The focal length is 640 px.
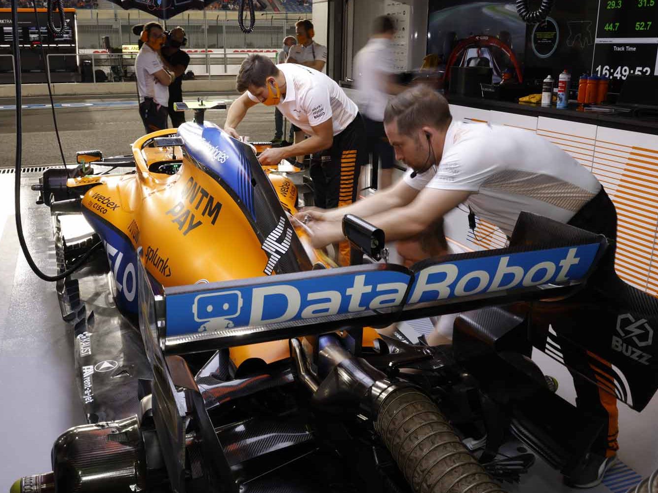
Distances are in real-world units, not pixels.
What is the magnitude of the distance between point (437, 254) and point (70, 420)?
1.89 m

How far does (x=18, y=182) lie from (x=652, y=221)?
353 centimetres

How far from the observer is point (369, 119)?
242 inches

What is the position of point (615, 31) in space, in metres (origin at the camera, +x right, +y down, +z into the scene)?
(2.39, -1.80, 5.47)

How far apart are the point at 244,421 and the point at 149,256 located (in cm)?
149

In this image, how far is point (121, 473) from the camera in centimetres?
154

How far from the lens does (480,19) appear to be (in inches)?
287

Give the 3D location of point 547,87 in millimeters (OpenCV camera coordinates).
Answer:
(1667, -1219, 4989)

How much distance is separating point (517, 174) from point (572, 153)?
98.0 inches

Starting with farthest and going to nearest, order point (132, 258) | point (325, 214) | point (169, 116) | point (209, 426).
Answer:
point (169, 116) → point (132, 258) → point (325, 214) → point (209, 426)

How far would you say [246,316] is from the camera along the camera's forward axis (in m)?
1.30

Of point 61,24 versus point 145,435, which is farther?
point 61,24

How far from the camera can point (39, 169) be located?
27.9 ft

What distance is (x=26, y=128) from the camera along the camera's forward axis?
488 inches

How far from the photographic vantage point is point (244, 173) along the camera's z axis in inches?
100

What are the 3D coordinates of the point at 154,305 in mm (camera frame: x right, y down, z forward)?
(-330, 112, 1192)

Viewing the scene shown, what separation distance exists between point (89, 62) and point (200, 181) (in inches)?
845

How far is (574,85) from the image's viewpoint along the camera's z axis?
601cm

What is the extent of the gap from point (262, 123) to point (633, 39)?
9163 millimetres

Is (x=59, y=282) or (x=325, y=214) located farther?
(x=59, y=282)

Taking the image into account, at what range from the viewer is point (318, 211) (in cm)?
270

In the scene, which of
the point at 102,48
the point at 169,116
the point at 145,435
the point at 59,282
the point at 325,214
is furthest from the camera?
the point at 102,48

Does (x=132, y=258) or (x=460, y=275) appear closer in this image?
(x=460, y=275)
